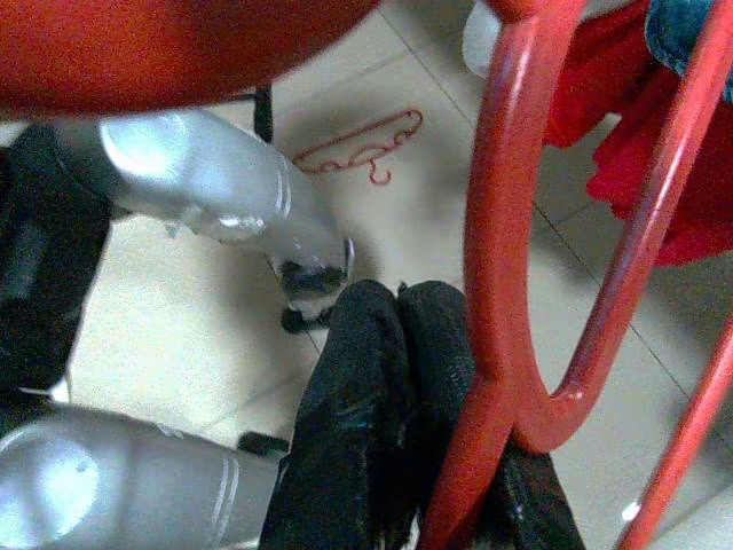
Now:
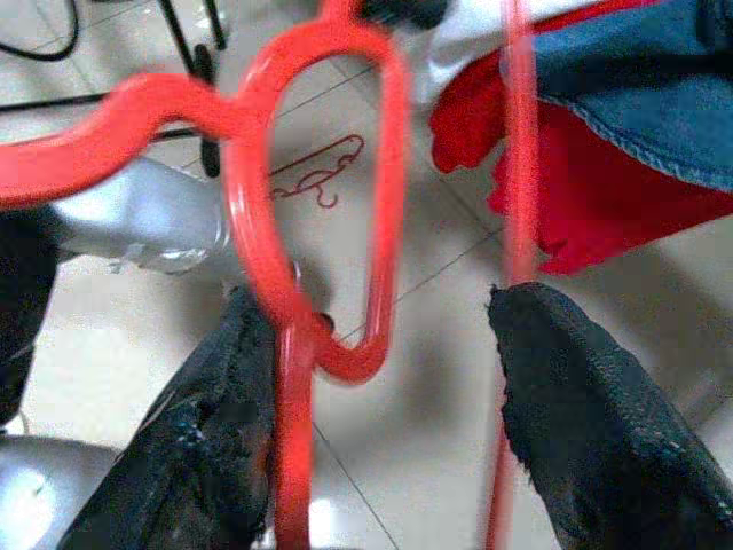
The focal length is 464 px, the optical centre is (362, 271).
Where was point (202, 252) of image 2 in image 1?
[261, 222]
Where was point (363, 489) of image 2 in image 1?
hidden
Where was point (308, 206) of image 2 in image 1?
[360, 182]
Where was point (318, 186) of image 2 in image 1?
[372, 161]
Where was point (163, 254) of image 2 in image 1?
[220, 221]
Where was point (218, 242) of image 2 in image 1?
[278, 212]
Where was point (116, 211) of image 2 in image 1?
[175, 169]
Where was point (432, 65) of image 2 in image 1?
hidden
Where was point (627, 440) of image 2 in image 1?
on the gripper
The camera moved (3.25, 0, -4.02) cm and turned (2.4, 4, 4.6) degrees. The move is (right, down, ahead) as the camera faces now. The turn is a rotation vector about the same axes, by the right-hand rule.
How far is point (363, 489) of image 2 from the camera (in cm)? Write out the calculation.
Match in image 1: hidden, so can't triangulate
Estimated depth ≈ 81.4 cm
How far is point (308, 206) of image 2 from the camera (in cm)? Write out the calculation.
Match in image 1: (360, 182)
Lens distortion: small
With the camera's turn undone = (360, 182) rotated by (-2.4, -4, -4.6) degrees = (321, 203)
Parallax in x = 321 − 308 = 13 px
Pixels from centre = 321 − 362 = -41 px
Depth = (focal length × move right − pixels from centre × move ahead) ÷ parallax = (464 × 3.25 − (-41) × (-4.02)) ÷ 13 = (1508 − 164.82) ÷ 13 = 1343.18 ÷ 13 = 103.3 cm
